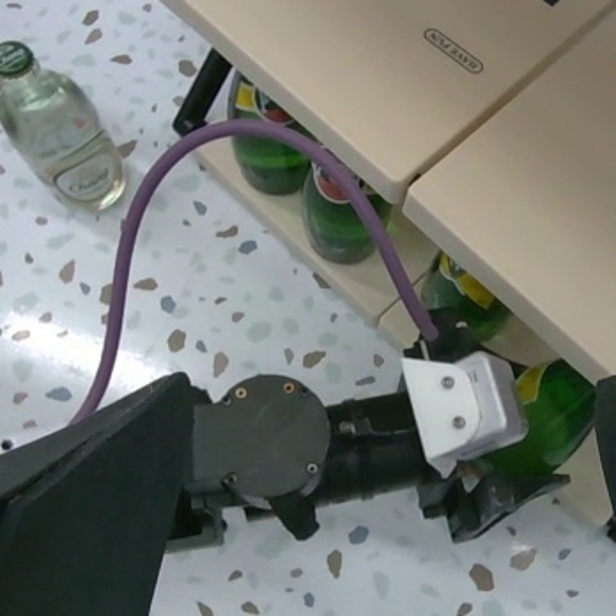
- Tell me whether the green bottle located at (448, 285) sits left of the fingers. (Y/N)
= N
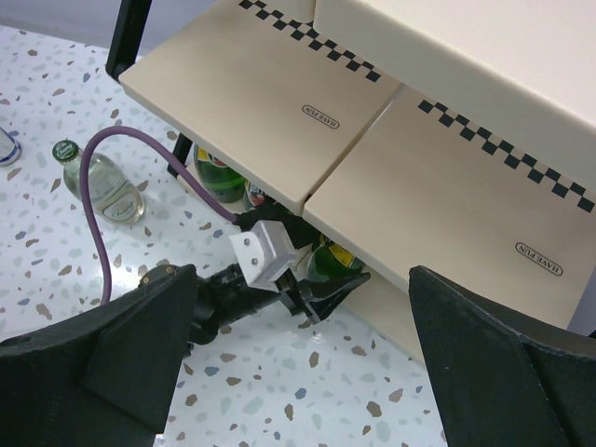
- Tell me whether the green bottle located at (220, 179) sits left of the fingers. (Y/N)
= Y
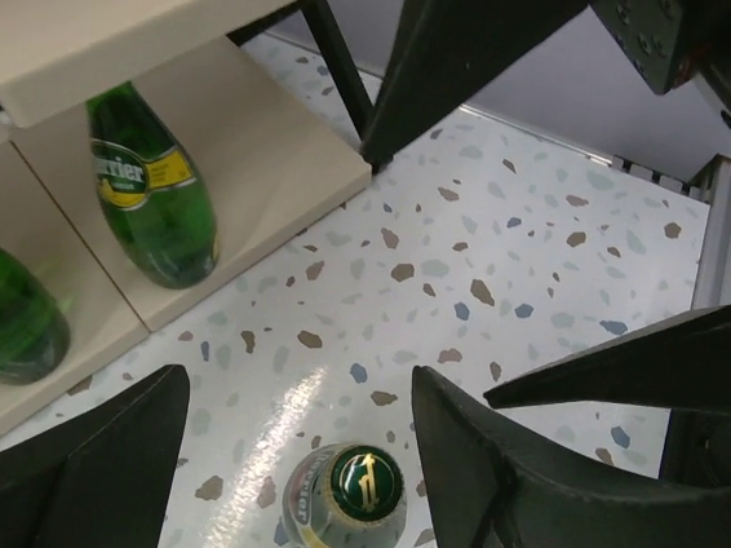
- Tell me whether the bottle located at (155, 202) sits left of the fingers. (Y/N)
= Y
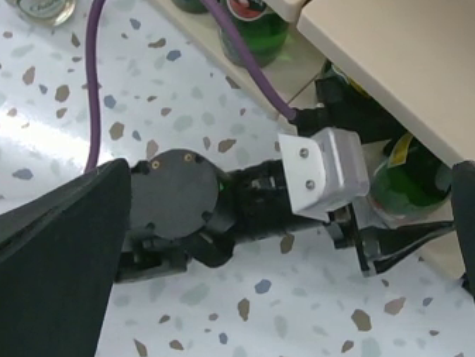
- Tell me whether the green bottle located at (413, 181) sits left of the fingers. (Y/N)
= N
